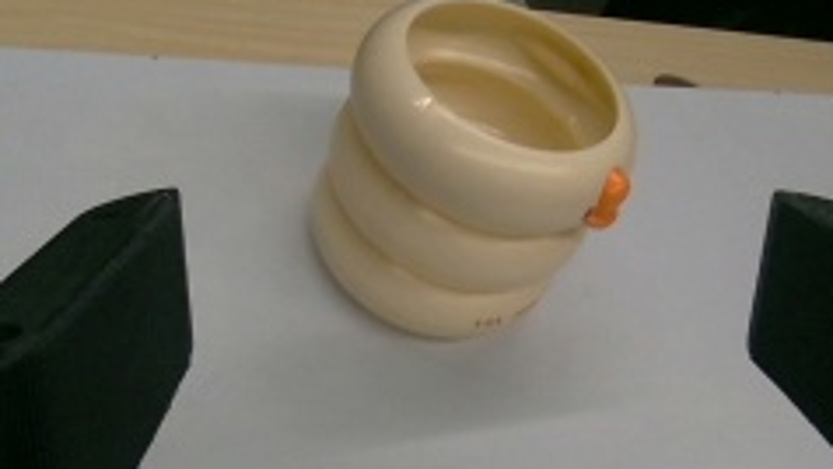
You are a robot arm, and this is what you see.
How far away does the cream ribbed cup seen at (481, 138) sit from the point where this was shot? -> 22.9 centimeters.
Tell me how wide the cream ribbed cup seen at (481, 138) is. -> 10.0 centimeters.
